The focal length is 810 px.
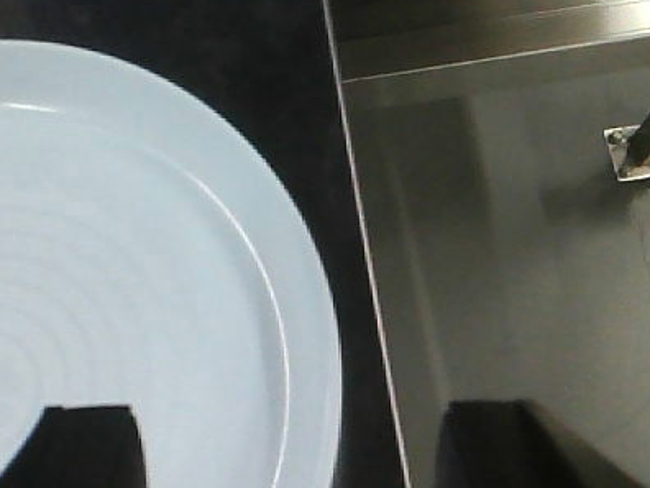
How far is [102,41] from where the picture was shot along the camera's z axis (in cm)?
24.4

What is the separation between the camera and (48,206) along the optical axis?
0.725 feet

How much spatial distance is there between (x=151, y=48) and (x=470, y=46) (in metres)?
0.501

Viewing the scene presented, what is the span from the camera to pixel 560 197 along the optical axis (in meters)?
1.118

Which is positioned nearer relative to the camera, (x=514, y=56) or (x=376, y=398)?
(x=376, y=398)

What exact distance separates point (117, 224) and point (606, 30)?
1.950 feet

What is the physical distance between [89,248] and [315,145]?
0.069 m

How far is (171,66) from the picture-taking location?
0.788ft

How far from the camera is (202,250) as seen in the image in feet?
0.703

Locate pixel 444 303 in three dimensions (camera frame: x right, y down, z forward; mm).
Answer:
(155, 77, 1074)

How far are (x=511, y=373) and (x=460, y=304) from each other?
106mm

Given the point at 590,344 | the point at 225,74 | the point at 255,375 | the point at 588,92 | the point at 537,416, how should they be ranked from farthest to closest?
the point at 588,92 → the point at 590,344 → the point at 225,74 → the point at 255,375 → the point at 537,416

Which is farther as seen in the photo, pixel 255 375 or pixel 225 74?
pixel 225 74

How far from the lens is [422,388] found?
1.036 m

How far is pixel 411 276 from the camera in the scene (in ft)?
3.575

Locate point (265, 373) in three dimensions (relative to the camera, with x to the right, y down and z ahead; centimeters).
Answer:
(-1.5, 3.2, 20.3)

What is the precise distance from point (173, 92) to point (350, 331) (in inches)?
3.06

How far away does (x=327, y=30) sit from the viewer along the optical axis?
0.244m

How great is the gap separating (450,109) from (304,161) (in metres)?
0.980

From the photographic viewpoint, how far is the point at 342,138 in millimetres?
230

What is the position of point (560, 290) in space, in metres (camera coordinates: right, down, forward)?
(0.301, 0.059, 1.072)

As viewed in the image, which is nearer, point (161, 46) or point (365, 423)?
point (365, 423)

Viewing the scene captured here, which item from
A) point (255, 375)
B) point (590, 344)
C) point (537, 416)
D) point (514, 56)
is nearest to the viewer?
point (537, 416)
